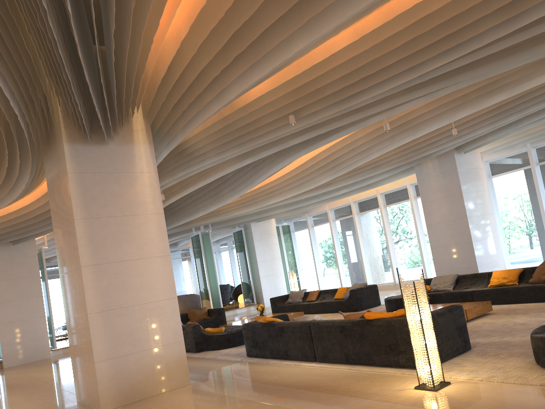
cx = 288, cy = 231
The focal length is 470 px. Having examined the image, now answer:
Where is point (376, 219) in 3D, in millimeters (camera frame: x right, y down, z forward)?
(3259, -472, 17648)

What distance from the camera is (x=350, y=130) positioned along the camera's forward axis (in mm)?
8190

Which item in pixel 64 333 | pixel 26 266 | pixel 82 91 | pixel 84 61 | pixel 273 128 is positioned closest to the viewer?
pixel 84 61

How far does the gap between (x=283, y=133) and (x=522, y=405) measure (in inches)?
209

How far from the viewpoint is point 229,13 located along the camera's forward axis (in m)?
4.67

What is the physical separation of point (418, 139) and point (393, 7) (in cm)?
610

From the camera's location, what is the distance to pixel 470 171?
40.3ft

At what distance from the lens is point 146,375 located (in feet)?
21.0

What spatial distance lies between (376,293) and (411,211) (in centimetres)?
506

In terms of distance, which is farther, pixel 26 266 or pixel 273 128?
pixel 26 266

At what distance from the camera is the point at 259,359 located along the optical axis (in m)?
7.71

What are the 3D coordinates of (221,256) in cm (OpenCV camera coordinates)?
(-386, 140, 2688)

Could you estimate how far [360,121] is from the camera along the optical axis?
796cm

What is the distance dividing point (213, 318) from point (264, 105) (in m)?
8.31

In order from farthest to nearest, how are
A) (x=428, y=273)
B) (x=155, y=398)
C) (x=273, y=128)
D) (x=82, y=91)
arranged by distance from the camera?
1. (x=428, y=273)
2. (x=273, y=128)
3. (x=155, y=398)
4. (x=82, y=91)

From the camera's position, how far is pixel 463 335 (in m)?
5.66

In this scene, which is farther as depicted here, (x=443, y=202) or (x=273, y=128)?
(x=443, y=202)

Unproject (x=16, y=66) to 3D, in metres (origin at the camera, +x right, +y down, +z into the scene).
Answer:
(-2.73, -1.65, 4.72)

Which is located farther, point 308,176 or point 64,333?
point 64,333

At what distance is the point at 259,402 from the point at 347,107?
13.6 feet

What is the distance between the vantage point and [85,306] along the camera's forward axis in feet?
20.1

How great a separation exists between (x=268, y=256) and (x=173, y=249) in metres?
7.78

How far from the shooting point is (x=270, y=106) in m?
7.11
